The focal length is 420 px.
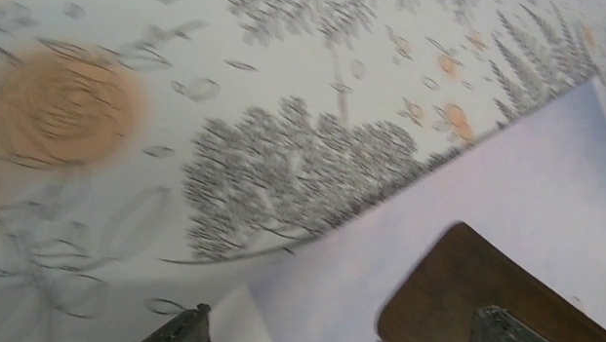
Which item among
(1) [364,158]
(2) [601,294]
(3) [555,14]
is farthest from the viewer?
(3) [555,14]

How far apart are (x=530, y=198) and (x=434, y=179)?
0.065 metres

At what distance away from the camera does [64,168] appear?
3.81 inches

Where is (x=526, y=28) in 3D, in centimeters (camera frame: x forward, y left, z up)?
(23.2, -12.7, 8.1)

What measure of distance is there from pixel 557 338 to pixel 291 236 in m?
0.136

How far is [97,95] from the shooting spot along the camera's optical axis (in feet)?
0.343

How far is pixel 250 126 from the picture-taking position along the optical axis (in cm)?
12.4

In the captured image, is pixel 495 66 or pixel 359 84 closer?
pixel 359 84

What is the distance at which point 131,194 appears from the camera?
102 millimetres

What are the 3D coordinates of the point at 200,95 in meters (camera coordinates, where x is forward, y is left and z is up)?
(0.118, 0.028, 0.021)

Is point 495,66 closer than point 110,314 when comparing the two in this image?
No

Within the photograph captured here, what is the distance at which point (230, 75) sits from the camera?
0.409 ft

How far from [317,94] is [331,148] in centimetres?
1.9

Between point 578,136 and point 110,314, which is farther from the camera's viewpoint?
point 578,136

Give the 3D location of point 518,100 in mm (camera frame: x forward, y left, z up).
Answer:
(207, -109, 36)

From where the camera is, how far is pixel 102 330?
92mm

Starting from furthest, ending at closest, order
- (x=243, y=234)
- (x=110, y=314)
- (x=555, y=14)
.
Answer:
(x=555, y=14)
(x=243, y=234)
(x=110, y=314)

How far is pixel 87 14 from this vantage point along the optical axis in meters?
0.109

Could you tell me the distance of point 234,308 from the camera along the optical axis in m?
0.107

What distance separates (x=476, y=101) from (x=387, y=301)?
0.105m

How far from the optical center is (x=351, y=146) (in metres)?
0.141
